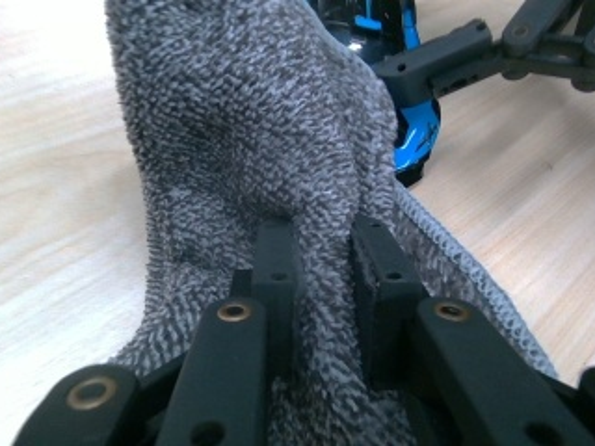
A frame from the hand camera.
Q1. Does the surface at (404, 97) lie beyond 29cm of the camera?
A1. no

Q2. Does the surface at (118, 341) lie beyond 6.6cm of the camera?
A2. yes

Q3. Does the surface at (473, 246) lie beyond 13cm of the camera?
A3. yes

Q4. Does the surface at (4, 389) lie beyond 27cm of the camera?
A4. no

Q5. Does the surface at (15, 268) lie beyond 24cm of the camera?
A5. no

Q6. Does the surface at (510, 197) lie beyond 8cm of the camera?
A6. yes

